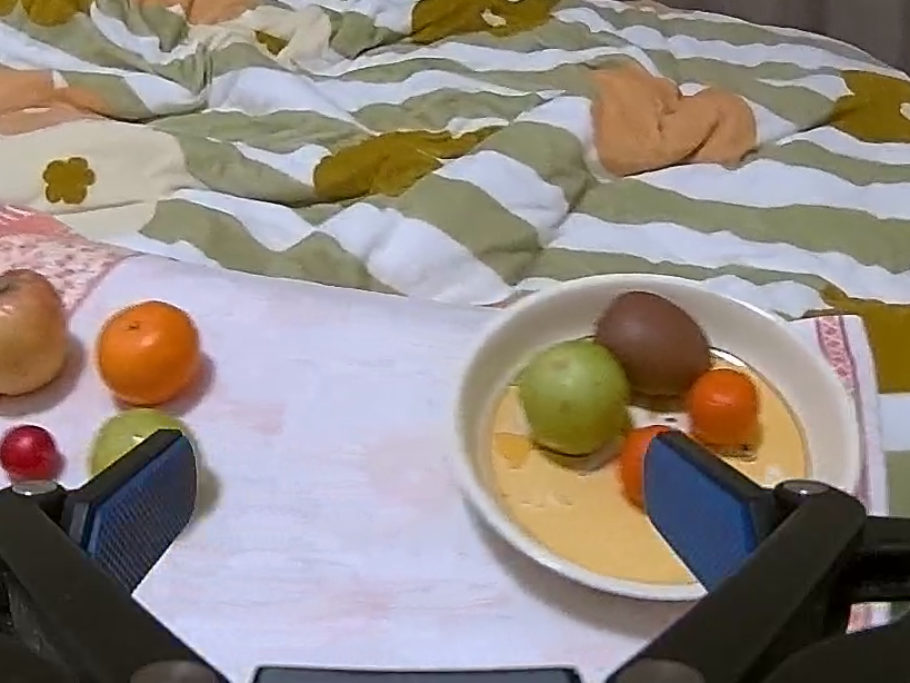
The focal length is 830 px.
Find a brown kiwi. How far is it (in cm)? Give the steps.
Position in the image: (653, 343)
Endpoints: (619, 294), (688, 390)
Span in pixels = √((688 − 619)² + (390 − 294)²) = 118 px
Actual span ≈ 6.1 cm
Distance from the camera = focal length × actual span / span in pixels = 830 × 6.1 / 118 = 42.9 cm
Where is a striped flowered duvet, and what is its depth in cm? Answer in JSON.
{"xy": [405, 120], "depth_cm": 102.2}
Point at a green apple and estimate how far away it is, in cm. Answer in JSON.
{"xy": [572, 392], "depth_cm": 36.8}
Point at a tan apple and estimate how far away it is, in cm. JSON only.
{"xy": [9, 333], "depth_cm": 40.7}
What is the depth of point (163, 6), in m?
1.222
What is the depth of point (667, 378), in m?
0.395
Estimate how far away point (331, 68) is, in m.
1.183
